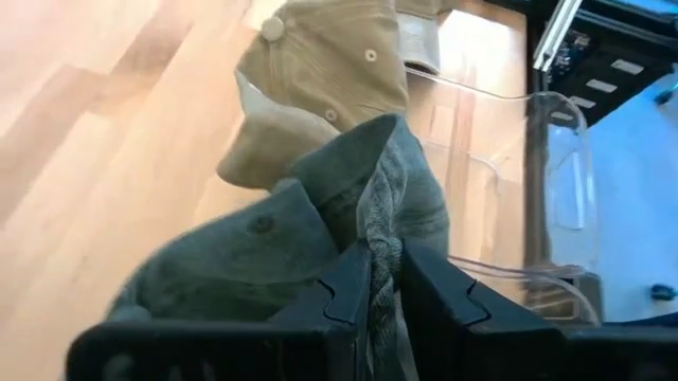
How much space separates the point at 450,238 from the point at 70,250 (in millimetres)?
347

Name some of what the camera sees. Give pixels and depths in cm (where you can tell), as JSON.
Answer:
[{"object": "dark green hat", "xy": [317, 229], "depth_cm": 14.1}, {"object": "clear bin wall", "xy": [559, 181]}]

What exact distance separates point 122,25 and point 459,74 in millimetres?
410

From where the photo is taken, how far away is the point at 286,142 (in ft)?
0.64

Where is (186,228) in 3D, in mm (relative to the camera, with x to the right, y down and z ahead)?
(-141, 31, 310)

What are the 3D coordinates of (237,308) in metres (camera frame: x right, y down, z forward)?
(-0.042, 0.046, 0.138)

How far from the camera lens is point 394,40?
0.814ft

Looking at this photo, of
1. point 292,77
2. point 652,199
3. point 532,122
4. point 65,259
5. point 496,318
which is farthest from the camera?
point 652,199

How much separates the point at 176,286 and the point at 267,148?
0.293ft

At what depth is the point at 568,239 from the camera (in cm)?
35.7

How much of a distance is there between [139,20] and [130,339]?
1.542ft

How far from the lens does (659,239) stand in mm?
1417

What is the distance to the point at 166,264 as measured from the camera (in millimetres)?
139

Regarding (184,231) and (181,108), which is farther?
(181,108)

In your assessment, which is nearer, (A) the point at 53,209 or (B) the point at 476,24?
(A) the point at 53,209

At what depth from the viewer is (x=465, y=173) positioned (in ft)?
1.28

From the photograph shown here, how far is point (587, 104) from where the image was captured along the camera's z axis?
0.60 m

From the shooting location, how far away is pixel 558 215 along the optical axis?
37.7 cm
